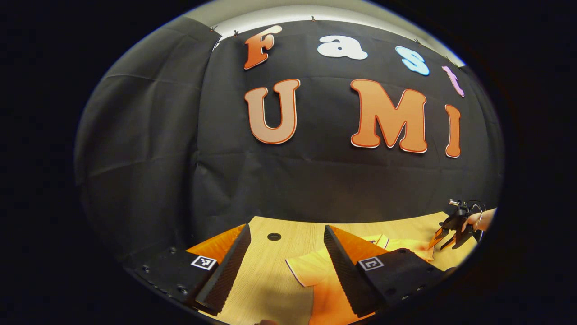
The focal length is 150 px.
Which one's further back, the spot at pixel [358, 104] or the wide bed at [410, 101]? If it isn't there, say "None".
None

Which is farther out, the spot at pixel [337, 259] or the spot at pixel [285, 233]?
the spot at pixel [285, 233]

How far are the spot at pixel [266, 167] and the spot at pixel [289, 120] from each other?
26.1 cm

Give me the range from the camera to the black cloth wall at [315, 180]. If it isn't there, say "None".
58.8 cm

